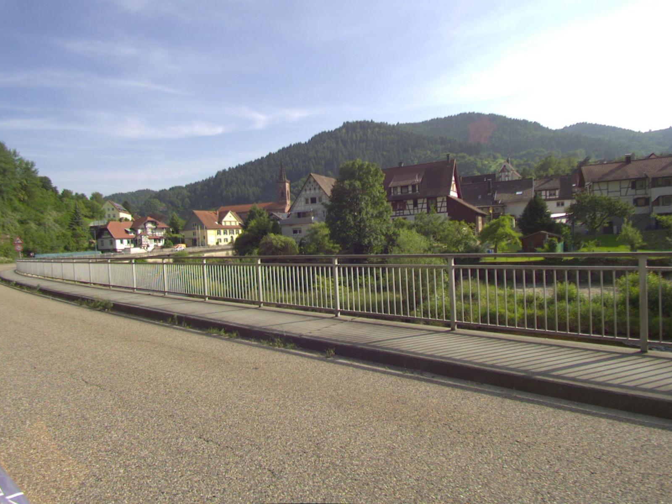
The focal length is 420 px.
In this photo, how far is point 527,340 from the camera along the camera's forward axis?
29.1 m

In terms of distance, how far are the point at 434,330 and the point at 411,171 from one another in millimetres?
45533

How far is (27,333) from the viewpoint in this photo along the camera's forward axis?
8647 millimetres

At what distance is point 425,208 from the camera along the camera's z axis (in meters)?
66.8

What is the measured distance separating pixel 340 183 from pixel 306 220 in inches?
870

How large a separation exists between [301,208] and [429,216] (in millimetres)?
26497

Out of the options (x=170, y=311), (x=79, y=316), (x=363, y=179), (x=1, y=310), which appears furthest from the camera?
(x=363, y=179)

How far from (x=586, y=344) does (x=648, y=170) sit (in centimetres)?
4798

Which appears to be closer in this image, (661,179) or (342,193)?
(342,193)

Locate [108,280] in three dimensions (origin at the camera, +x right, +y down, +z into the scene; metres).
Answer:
(-9.02, 1.08, 16.12)

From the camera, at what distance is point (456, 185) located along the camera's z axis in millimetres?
71600

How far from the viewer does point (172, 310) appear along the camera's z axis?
410 inches

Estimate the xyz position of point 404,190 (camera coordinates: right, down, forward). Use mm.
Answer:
(11651, -10184, 72389)

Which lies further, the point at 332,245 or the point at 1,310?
the point at 332,245

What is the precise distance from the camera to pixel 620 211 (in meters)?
52.3

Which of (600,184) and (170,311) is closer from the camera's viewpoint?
(170,311)

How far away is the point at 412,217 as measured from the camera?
6777cm

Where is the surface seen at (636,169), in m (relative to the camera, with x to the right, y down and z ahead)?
(43.68, -11.68, 63.53)

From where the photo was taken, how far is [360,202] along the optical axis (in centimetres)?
4723

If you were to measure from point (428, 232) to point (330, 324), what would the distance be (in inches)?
930

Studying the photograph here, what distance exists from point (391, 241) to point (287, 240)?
14848mm

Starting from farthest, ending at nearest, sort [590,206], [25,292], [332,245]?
[590,206]
[332,245]
[25,292]

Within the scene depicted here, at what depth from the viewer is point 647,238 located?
5502 centimetres
